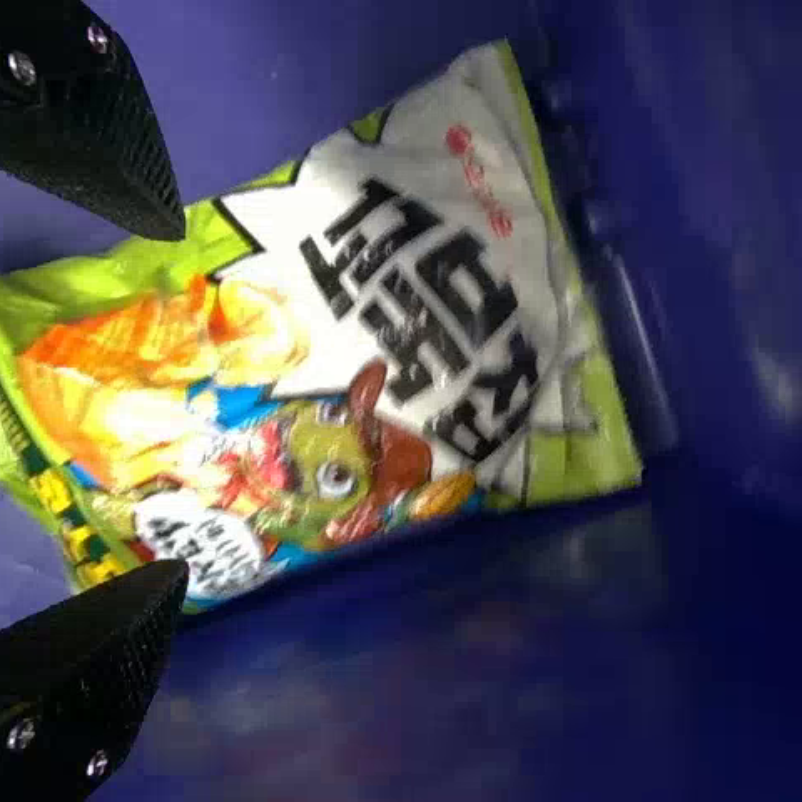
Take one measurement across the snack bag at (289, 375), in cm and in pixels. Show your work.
Real span ≈ 13.1 cm
Opposite edges: (229, 192), (345, 544)
Span in the image = √((345 − 229)² + (544 − 192)²) = 371 px
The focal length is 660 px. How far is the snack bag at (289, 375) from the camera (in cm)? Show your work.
Distance from the camera = focal length × real span ÷ span in the image = 660 × 13.1 ÷ 371 = 23.3 cm
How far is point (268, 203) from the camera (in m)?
0.228
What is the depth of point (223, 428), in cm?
21.8
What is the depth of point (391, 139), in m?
0.224
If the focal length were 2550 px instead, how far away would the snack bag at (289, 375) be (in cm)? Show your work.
Distance from the camera = focal length × real span ÷ span in the image = 2550 × 13.1 ÷ 371 = 90.0 cm
